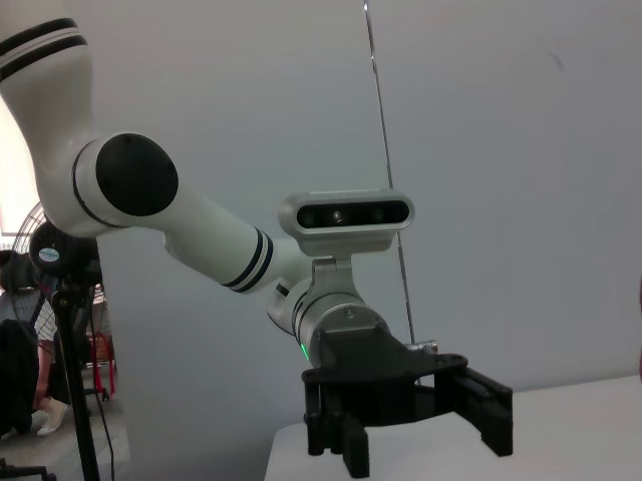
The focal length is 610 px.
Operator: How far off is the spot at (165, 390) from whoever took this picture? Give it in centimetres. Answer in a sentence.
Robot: The camera is separated from the spot at (165, 390) by 81.3 centimetres.
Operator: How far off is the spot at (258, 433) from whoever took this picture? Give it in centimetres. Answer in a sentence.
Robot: The camera is separated from the spot at (258, 433) by 81.8 centimetres.
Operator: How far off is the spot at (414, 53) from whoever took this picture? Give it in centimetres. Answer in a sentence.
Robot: The camera is separated from the spot at (414, 53) by 79.6 centimetres.
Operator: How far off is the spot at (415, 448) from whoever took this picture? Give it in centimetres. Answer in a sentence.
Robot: The camera is separated from the spot at (415, 448) by 70.2 centimetres.
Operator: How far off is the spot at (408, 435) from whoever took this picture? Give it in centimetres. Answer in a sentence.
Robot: The camera is separated from the spot at (408, 435) by 74.0 centimetres.
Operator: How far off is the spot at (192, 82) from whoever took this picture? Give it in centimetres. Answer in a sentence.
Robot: The camera is separated from the spot at (192, 82) by 79.0 centimetres.
